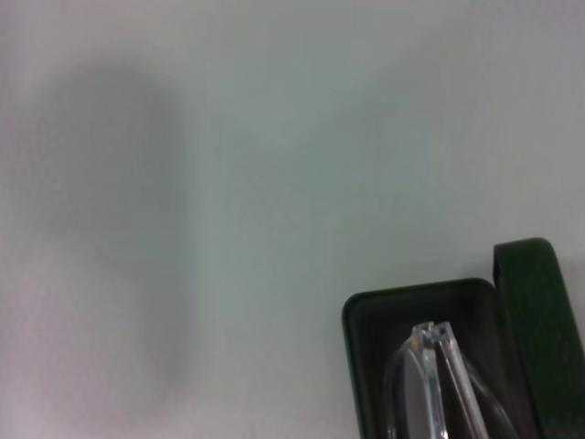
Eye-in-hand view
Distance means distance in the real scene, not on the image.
The distance from pixel <299, 234> to pixel <389, 341> is 6.5 cm.
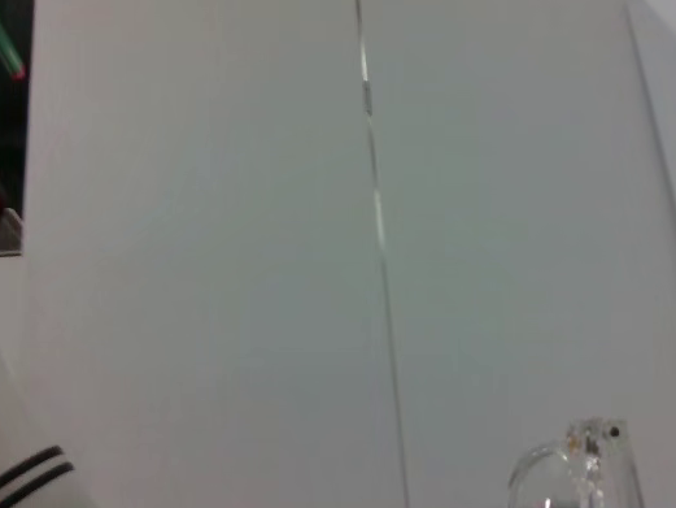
The distance from pixel <132, 179> to the white panelled wall at <336, 218> is 22.6 cm.
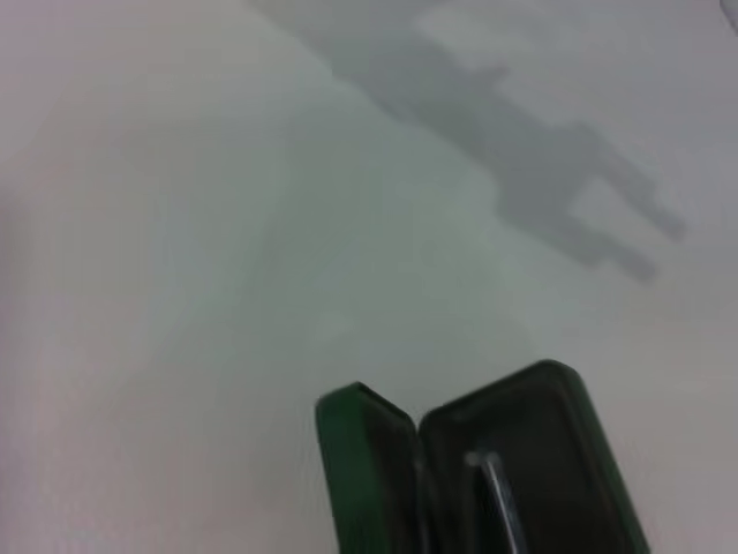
The distance from pixel <209, 170> to pixel <128, 257> is 6.0 cm.
